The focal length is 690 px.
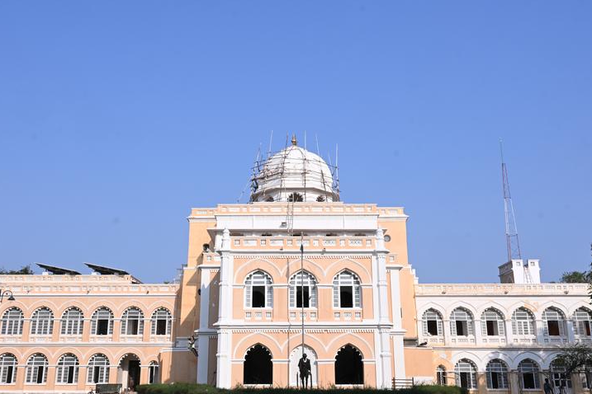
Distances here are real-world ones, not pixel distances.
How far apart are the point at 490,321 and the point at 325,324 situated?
19.4m

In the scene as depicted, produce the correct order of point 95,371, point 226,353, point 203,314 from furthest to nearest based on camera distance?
point 95,371 > point 203,314 > point 226,353

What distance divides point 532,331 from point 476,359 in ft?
13.4

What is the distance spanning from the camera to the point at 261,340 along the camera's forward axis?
2919cm

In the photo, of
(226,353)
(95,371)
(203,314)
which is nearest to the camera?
(226,353)

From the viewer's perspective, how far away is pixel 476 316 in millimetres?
44494

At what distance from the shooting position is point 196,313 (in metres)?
41.7

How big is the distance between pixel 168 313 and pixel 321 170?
13.8m

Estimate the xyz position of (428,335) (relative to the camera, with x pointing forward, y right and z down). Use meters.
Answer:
(43.65, 8.24, 8.68)

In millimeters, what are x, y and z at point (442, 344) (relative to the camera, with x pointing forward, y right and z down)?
(44070, 9246, 9275)

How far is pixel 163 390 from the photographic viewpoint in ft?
85.8

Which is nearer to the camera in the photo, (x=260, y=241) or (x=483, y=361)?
(x=260, y=241)

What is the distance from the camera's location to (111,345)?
4270 cm

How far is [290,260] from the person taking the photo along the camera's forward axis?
30197 millimetres

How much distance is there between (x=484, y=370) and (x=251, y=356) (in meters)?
18.2

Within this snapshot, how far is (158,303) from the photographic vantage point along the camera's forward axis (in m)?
43.5

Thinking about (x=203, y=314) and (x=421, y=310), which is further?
(x=421, y=310)

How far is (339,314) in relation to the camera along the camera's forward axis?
97.2ft

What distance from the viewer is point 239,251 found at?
30.1 meters

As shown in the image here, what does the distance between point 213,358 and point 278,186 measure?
1403cm

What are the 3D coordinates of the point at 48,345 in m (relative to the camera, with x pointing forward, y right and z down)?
(42.39, -15.23, 9.15)

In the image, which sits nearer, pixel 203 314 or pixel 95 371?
pixel 203 314

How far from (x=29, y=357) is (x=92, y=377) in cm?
403
